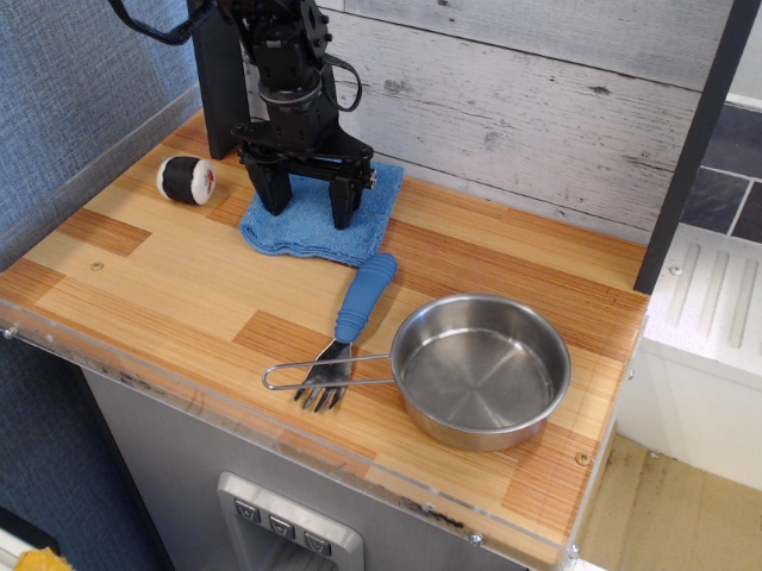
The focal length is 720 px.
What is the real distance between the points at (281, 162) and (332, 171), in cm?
3.9
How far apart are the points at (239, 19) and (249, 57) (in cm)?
2.9
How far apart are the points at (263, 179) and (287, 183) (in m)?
0.035
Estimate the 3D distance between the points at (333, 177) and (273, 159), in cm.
4.9
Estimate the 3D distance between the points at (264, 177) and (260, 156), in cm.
1.5
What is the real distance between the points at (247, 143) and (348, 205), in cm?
8.5
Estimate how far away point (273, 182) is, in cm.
51.7
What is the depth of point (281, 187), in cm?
53.1
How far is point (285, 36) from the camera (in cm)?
42.3
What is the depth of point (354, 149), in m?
0.475
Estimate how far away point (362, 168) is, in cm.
47.9
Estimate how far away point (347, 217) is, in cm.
50.4
